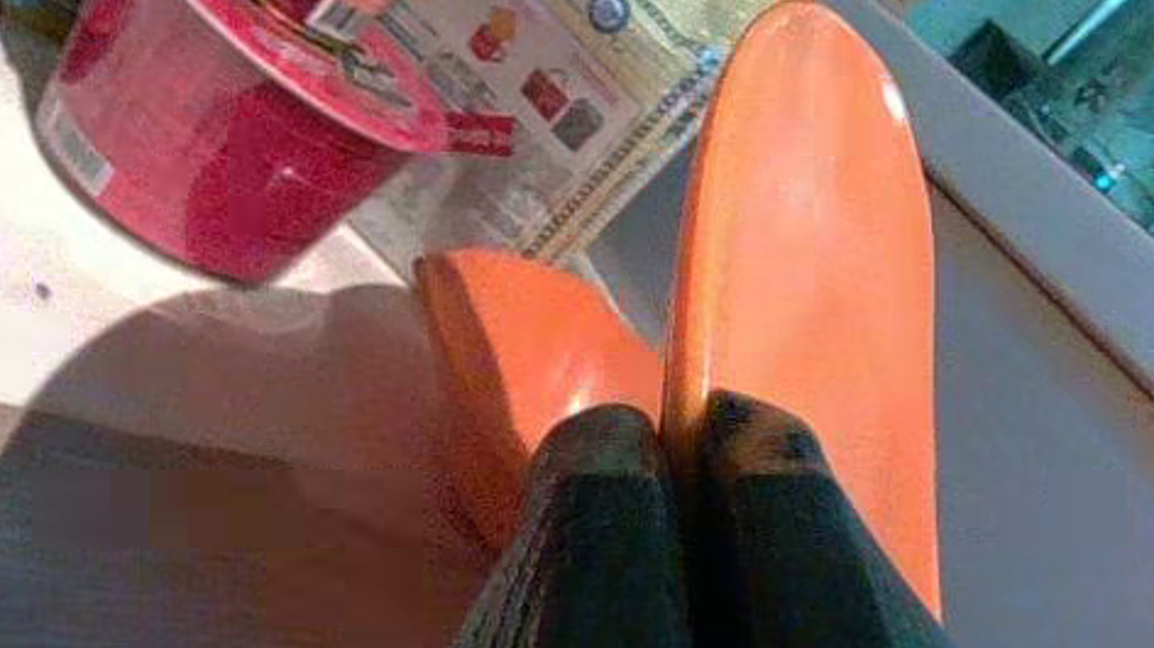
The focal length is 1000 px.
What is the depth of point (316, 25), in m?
0.343
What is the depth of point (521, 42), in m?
0.415
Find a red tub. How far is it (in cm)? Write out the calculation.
Position in the image: (223, 138)
Edge pixels: (139, 237), (280, 26)
Apparent span = √((280 - 139)² + (237 - 26)²) = 254 px
Actual span ≈ 8.6 cm
Distance from the camera = focal length · actual span / apparent span = 1000 · 8.6 / 254 = 33.9 cm
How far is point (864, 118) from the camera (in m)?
0.205
